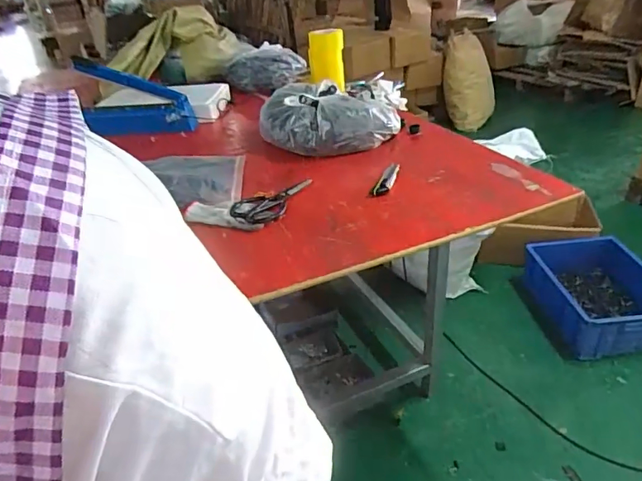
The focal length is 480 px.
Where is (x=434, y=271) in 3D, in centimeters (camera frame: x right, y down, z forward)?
(35.8, 9.8, 151.7)

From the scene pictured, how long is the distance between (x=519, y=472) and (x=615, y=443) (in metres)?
0.297

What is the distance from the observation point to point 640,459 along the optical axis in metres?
1.286

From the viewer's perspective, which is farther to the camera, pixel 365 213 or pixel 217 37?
pixel 217 37

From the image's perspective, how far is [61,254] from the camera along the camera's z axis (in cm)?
16.8

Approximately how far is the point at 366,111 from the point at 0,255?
1181mm

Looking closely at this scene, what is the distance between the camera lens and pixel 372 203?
1030 millimetres

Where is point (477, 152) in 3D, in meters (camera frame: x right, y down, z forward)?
(0.398, -0.224, 1.223)

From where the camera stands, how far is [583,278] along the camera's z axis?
187.2 centimetres

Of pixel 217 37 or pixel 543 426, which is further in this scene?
pixel 217 37

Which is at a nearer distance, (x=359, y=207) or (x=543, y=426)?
(x=359, y=207)

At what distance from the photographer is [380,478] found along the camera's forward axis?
1315 mm

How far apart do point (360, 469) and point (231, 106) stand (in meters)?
1.284

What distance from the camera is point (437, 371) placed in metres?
1.552

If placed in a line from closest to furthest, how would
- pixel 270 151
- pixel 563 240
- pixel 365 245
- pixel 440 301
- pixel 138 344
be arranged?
pixel 138 344 → pixel 365 245 → pixel 270 151 → pixel 440 301 → pixel 563 240

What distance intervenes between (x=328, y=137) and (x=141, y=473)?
44.56 inches

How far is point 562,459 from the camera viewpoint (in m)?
1.307

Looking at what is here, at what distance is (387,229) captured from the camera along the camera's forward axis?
94.2cm

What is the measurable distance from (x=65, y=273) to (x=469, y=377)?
5.058 ft

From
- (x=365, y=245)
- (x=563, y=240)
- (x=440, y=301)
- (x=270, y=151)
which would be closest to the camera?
(x=365, y=245)

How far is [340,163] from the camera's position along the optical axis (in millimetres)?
1242

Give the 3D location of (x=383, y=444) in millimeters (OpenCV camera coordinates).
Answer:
(181, 590, 1395)
